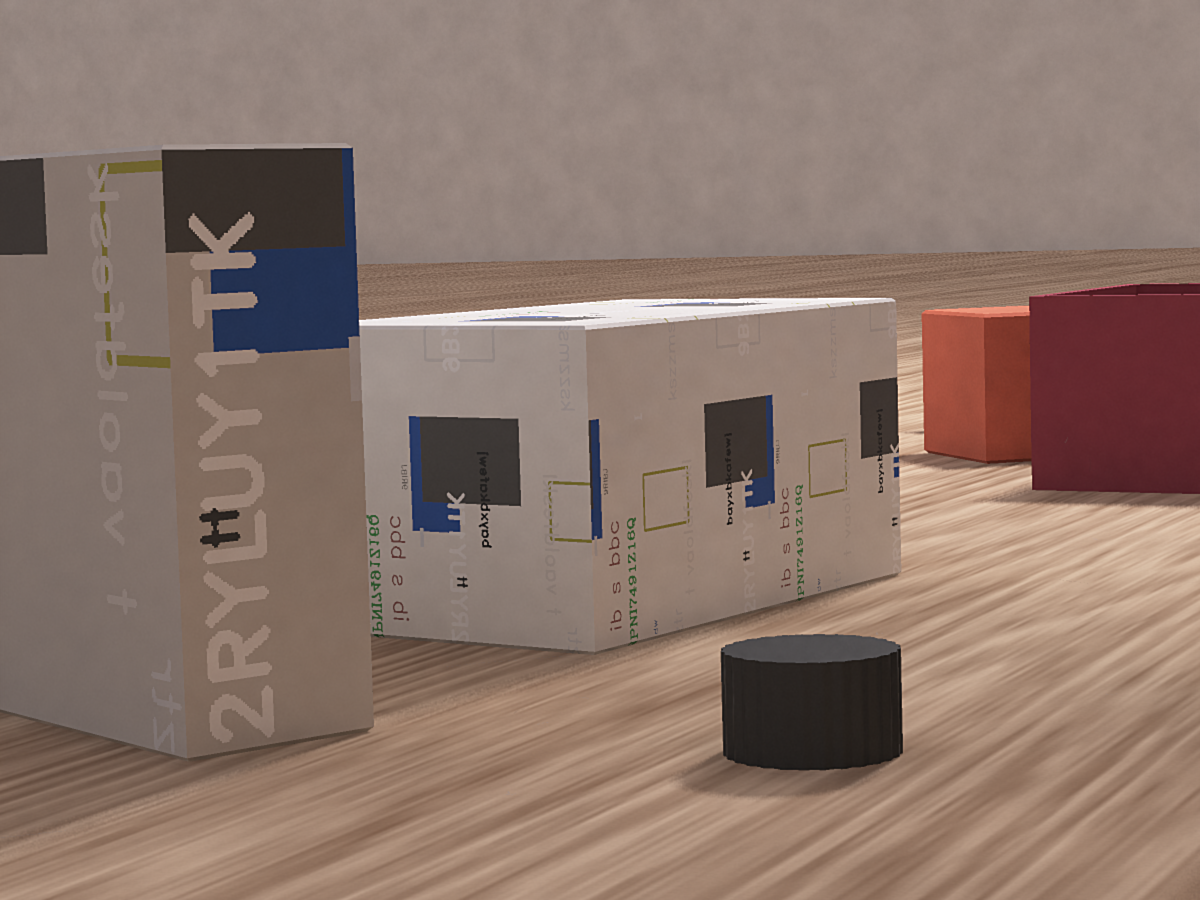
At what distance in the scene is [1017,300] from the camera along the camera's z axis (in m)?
2.27

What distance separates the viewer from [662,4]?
453.9 cm

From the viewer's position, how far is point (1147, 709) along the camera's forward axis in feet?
1.50

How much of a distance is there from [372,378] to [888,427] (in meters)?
0.13

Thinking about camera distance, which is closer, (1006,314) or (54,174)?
(54,174)

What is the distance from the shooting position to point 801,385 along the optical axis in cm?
59.1

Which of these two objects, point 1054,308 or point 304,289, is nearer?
point 304,289

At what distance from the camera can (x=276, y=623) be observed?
0.45 meters

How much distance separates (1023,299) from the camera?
7.517ft

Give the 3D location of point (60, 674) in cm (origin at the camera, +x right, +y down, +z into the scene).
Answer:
(-9.1, 3.8, 46.6)

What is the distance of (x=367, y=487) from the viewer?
1.827 feet

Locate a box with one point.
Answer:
(625, 466)

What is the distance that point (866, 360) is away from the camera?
24.18 inches

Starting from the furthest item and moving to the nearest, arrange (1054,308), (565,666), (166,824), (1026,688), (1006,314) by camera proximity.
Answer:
(1006,314) → (1054,308) → (565,666) → (1026,688) → (166,824)

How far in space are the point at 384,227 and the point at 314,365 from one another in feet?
14.40

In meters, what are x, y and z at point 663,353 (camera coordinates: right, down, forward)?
(0.013, -0.019, 0.546)

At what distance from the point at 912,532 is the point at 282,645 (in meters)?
0.30

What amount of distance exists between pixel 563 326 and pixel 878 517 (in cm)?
12.3
